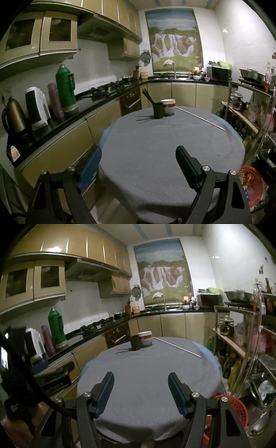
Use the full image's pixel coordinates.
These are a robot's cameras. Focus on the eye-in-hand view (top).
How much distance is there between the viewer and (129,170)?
38.1 centimetres

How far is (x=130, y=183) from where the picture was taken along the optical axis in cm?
32.5

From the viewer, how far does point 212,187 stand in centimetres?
4.6

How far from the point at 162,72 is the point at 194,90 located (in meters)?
0.89

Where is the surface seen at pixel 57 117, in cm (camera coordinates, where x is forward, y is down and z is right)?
(51.4, -0.6, -49.4)

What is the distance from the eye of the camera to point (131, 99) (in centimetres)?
123.6

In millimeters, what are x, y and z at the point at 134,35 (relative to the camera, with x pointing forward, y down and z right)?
(1524, -1538, -62)

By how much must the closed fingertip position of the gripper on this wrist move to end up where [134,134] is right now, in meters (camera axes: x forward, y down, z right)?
(0.489, 0.058, -0.020)

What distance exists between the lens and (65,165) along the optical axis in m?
0.46

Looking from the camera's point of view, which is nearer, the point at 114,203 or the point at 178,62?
the point at 114,203

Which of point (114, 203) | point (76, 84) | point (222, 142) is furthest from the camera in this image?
point (76, 84)

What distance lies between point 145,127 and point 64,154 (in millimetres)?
529

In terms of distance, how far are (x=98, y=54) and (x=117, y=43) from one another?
1.286 feet

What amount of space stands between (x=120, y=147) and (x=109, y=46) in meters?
1.75

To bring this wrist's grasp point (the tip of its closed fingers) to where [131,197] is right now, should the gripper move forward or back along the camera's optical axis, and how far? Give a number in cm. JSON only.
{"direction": "forward", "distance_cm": 14.6}

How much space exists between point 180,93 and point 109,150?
1.55 metres

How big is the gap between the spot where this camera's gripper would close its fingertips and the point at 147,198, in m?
0.26

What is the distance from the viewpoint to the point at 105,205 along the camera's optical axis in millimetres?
694

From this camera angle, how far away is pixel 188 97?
162.2 centimetres

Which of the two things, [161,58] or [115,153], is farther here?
[161,58]

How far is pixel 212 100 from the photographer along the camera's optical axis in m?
1.47

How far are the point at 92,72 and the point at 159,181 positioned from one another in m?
1.50

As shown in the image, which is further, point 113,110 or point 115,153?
point 113,110

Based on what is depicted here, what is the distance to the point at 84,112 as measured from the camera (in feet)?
2.02

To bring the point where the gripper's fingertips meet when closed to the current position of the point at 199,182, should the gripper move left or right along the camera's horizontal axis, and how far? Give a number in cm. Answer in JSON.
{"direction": "right", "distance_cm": 4.6}

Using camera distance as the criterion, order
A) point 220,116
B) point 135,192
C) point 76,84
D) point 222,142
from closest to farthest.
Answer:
point 135,192 → point 222,142 → point 76,84 → point 220,116

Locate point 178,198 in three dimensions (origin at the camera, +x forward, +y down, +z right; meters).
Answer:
(0.244, 0.251, 0.129)
